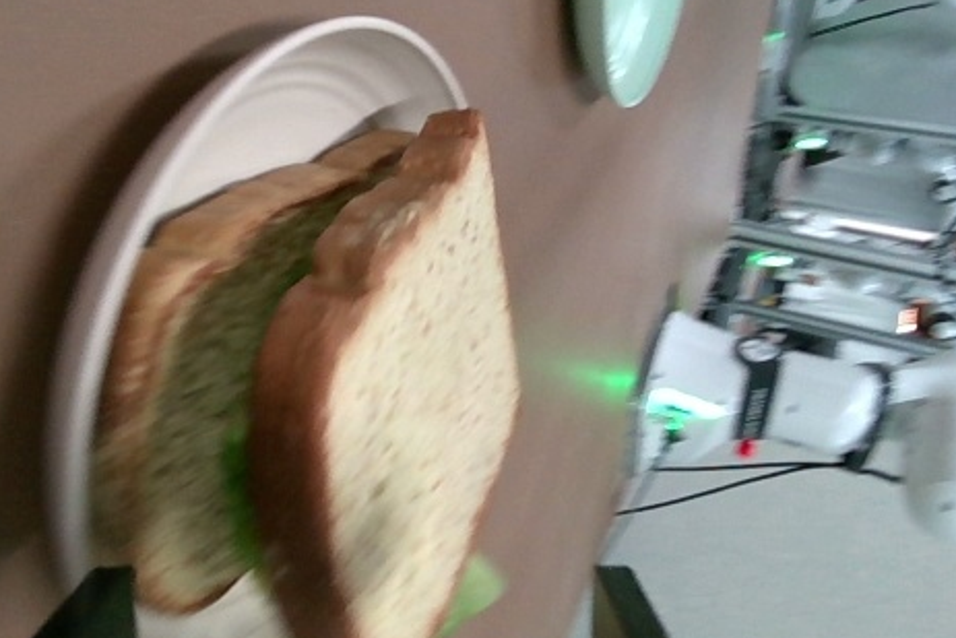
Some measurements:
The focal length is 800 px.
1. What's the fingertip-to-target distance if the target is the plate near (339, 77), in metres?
Something like 0.149 metres.
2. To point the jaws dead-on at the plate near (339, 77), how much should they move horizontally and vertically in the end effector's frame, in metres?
Go 0.014 metres left and 0.117 metres up.
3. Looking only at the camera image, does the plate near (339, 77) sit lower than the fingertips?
No.
